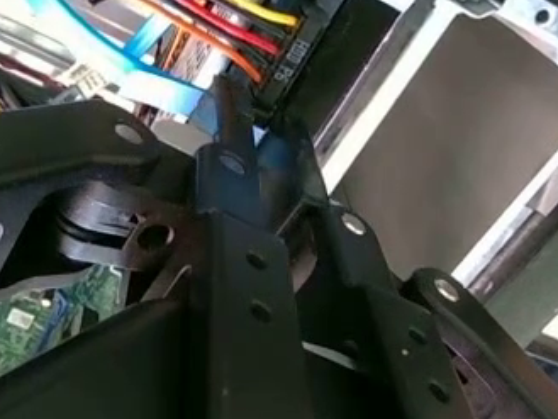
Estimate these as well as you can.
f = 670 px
the point at 236,379 depth value	7.2 centimetres
Euclidean the point at 170,296–the point at 491,414	5.2 centimetres
the point at 268,370 depth value	7.6 centimetres
the point at 4,406 / the point at 231,217 distance	4.6 centimetres
farther from camera (the point at 170,296 vs the point at 24,397)	the point at 170,296
distance from camera to the point at 491,414	10.7 centimetres
depth at the point at 4,406	6.4 centimetres
